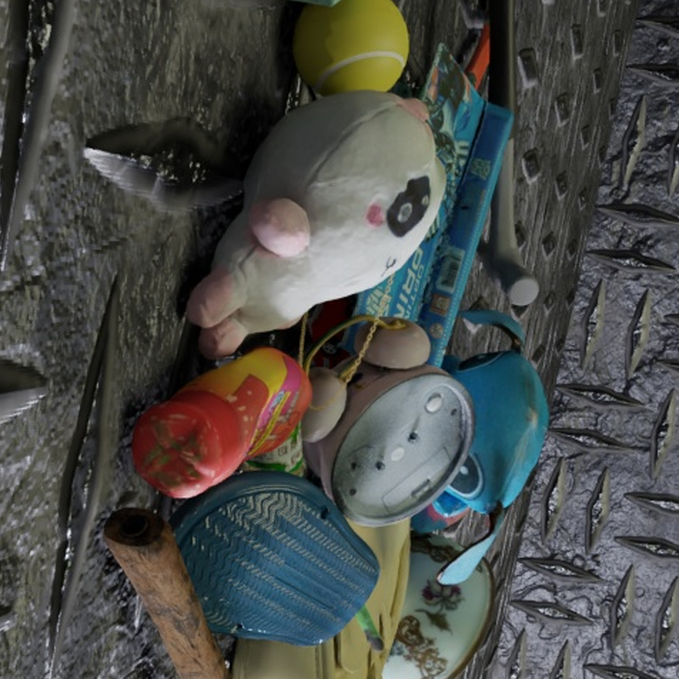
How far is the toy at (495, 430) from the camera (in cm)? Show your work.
Edge pixels: (508, 314), (447, 586)
Actual size across the line of sight ~ 22.2 cm
Size in the image = sqrt((508 - 447)**2 + (586 - 314)**2) = 279 px
Focal length ~ 1310 px
Distance = focal length * actual size / size in the image = 1310 * 22.2 / 279 = 104.2 cm
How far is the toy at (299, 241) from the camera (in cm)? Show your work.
Edge pixels: (186, 302), (445, 178)
Actual size across the line of sight ~ 15.6 cm
Size in the image = sqrt((445 - 186)**2 + (302 - 178)**2) = 287 px
Distance = focal length * actual size / size in the image = 1310 * 15.6 / 287 = 71.2 cm
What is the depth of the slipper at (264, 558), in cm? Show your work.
Edge pixels: (183, 562), (379, 562)
Actual size across the line of sight ~ 11.8 cm
Size in the image = 379 - 183 = 196 px
Distance = focal length * actual size / size in the image = 1310 * 11.8 / 196 = 78.9 cm
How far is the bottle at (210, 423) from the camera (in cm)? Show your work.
Edge pixels: (137, 473), (304, 371)
Actual size across the line of sight ~ 10.3 cm
Size in the image = sqrt((304 - 137)**2 + (473 - 371)**2) = 196 px
Distance = focal length * actual size / size in the image = 1310 * 10.3 / 196 = 68.8 cm
